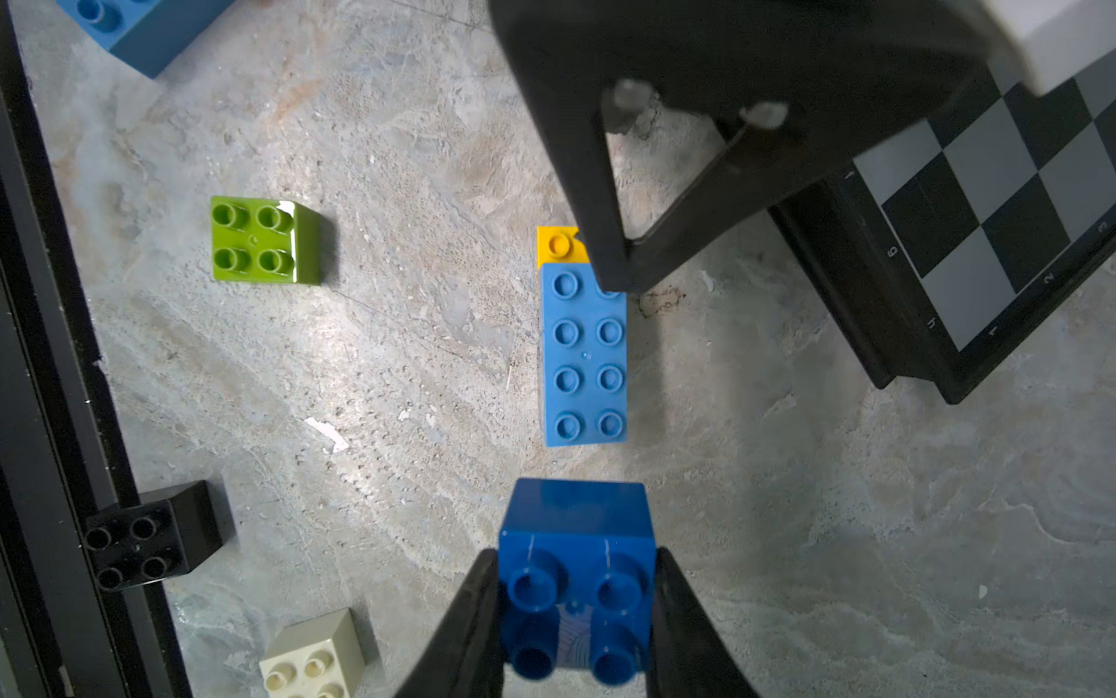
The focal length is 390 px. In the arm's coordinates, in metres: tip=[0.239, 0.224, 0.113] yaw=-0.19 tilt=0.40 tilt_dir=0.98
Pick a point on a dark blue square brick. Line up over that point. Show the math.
Dark blue square brick: at (576, 581)
Where the gripper would land: (571, 568)
Offset right in the image: about -0.003 m
Offset up in the image: about 0.009 m, after correcting for the viewing angle (in raw pixels, the point is below the landing spot)
Image right, in the arm's axes = (cos(yaw), sin(yaw)) = (cos(-0.19), sin(-0.19)) = (0.982, -0.189)
Image up, in the arm's axes = (-sin(yaw), cos(yaw)) = (0.189, 0.982)
Move = offset right * image right + offset up * image up = -0.003 * (0.982, -0.189) + 0.009 * (0.189, 0.982) = (-0.001, 0.009) m
Target = tip + move = (0.239, 0.224) + (-0.001, 0.009) = (0.238, 0.233) m
Distance to move = sqrt((-0.001)^2 + 0.009^2) = 0.009 m
Lined up to begin with (within 0.02 m)? 0.009 < 0.02, so yes
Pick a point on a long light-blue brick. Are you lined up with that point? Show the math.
Long light-blue brick: at (583, 356)
Where the gripper would land: (571, 568)
Offset right in the image: about 0.012 m
Offset up in the image: about 0.042 m
Image right, in the arm's axes = (cos(yaw), sin(yaw)) = (cos(-0.19), sin(-0.19)) = (0.982, -0.189)
Image up, in the arm's axes = (-sin(yaw), cos(yaw)) = (0.189, 0.982)
Move = offset right * image right + offset up * image up = 0.012 * (0.982, -0.189) + 0.042 * (0.189, 0.982) = (0.020, 0.039) m
Target = tip + move = (0.239, 0.224) + (0.020, 0.039) = (0.259, 0.263) m
Distance to move = sqrt(0.020^2 + 0.039^2) = 0.044 m
Lined up (within 0.02 m)? 0.044 >= 0.02, so no
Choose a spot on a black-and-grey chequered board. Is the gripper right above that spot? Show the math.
Black-and-grey chequered board: at (997, 211)
Where the gripper would land: (571, 568)
Offset right in the image: about 0.222 m
Offset up in the image: about 0.103 m
Image right, in the arm's axes = (cos(yaw), sin(yaw)) = (cos(-0.19), sin(-0.19)) = (0.982, -0.189)
Image up, in the arm's axes = (-sin(yaw), cos(yaw)) = (0.189, 0.982)
Move = offset right * image right + offset up * image up = 0.222 * (0.982, -0.189) + 0.103 * (0.189, 0.982) = (0.237, 0.059) m
Target = tip + move = (0.239, 0.224) + (0.237, 0.059) = (0.476, 0.283) m
Distance to move = sqrt(0.237^2 + 0.059^2) = 0.244 m
Lined up (within 0.02 m)? 0.244 >= 0.02, so no
